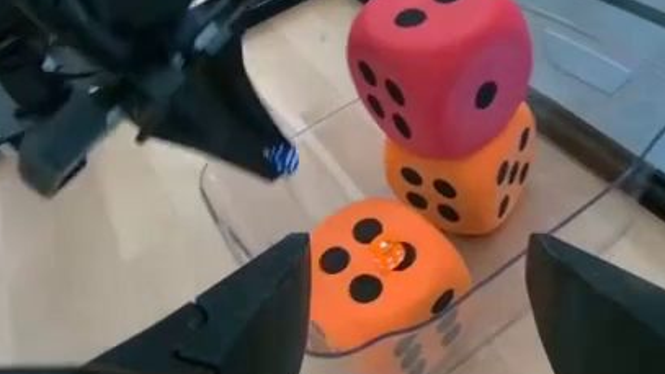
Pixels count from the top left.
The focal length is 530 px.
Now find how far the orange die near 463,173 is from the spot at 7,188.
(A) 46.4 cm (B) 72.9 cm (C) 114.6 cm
(A)
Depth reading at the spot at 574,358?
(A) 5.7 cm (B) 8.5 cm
(B)
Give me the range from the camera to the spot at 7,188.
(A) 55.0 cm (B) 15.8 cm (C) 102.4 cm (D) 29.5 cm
(A)
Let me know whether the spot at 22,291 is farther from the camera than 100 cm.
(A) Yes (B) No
(B)
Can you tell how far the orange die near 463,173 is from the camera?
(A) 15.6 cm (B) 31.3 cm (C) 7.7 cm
(B)
